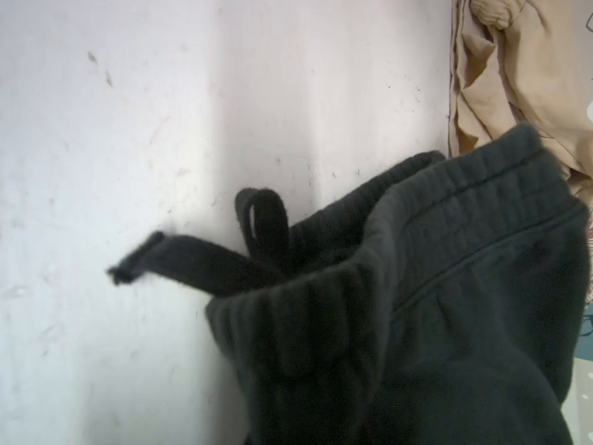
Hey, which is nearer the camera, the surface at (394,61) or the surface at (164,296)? The surface at (164,296).
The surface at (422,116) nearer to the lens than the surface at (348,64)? No.
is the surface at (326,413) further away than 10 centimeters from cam No.
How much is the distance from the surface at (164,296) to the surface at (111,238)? 2.4 centimeters.
